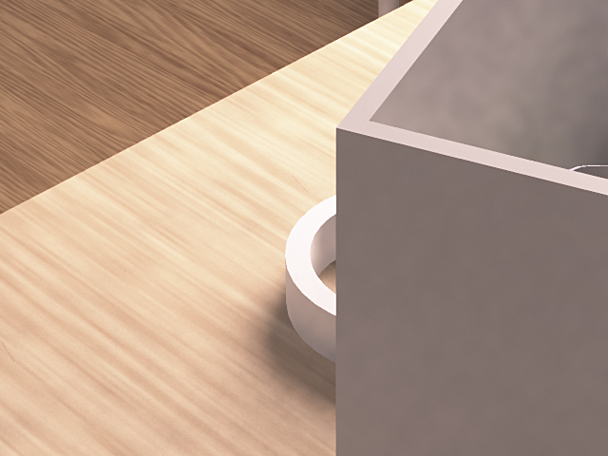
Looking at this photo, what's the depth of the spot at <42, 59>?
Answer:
The scene depth at the spot at <42, 59> is 8 ft.
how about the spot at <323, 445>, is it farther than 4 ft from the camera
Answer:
no
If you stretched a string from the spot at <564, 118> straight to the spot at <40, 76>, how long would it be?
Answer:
The spot at <564, 118> and the spot at <40, 76> sit about 7 ft from each other.
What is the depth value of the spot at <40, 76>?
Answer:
From where the picture was taken, the spot at <40, 76> is about 8 ft away.
